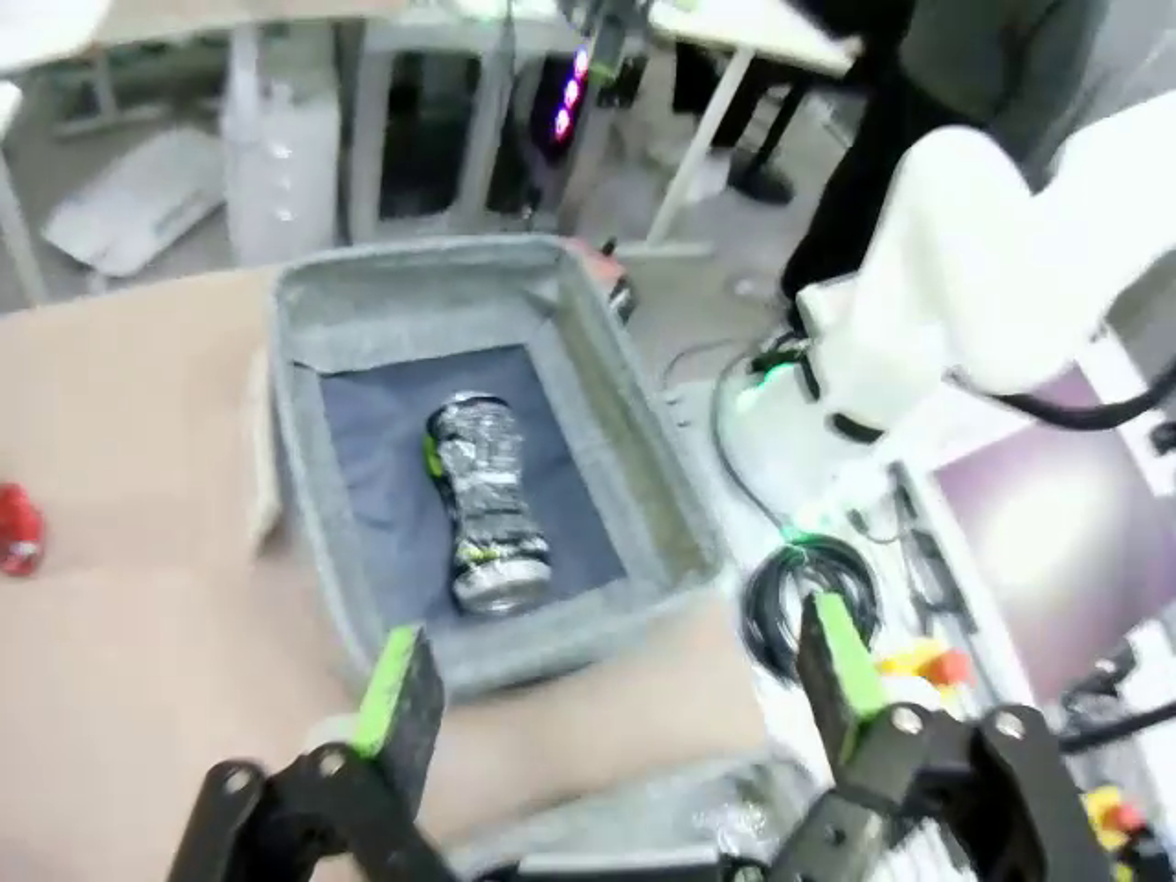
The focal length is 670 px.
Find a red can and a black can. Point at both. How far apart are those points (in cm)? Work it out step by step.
Red can: pixel (15, 530), depth ≈ 30.2 cm
Black can: pixel (482, 502), depth ≈ 39.4 cm
Gap across the image ≈ 29.4 cm
Depth gap = 39.4 − 30.2 = 9.2 cm
Total distance = √(gap across the image² + depth gap²) = √(29.4² + 9.2²) = 30.8 cm
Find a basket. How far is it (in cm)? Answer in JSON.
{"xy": [625, 462], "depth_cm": 46.5}
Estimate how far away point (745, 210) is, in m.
2.338
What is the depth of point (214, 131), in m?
1.806
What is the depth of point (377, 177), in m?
1.410
